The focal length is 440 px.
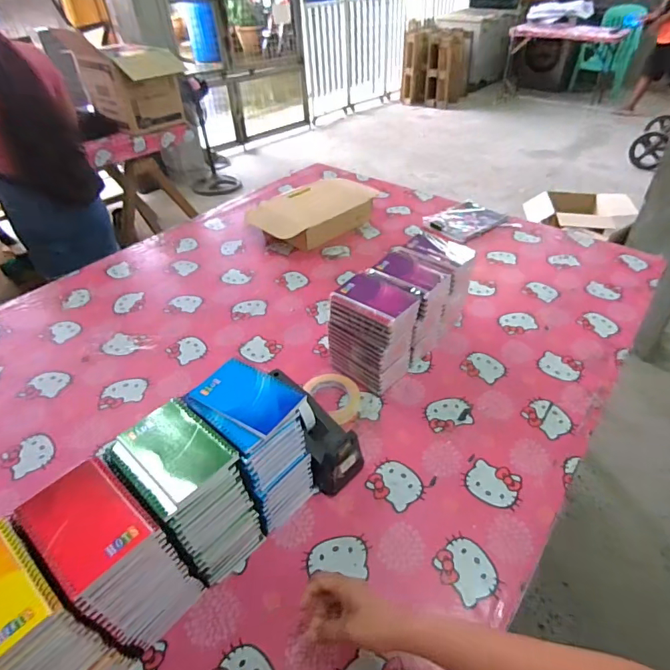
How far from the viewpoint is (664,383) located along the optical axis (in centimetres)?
190.5

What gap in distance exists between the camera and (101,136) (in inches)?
75.34

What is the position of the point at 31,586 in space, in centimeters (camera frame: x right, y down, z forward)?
(-27.5, 23.0, 40.4)

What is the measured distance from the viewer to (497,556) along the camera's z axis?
586 millimetres

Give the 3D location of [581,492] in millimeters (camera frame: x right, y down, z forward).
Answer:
(870, 557, 1498)

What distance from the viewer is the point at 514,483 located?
26.34 inches

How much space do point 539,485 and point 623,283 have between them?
0.653 meters

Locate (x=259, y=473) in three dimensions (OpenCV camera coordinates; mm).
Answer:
(-94, 173, 547)

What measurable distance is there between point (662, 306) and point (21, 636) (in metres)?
2.248

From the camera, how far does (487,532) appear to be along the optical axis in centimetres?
61.2

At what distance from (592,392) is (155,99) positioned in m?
2.108

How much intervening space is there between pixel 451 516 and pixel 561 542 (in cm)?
109.3

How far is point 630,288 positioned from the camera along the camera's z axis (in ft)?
3.392

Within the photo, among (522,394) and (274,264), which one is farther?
(274,264)

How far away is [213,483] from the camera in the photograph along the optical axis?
49.1 cm

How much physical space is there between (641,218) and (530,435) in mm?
1475

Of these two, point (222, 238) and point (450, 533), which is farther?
point (222, 238)

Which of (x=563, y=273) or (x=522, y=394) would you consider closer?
(x=522, y=394)

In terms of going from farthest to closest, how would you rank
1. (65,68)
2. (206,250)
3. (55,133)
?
1. (65,68)
2. (55,133)
3. (206,250)

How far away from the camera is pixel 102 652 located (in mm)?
465

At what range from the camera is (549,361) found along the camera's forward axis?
2.829 feet

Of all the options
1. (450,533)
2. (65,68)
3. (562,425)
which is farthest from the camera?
(65,68)

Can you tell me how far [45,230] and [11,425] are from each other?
1236 millimetres
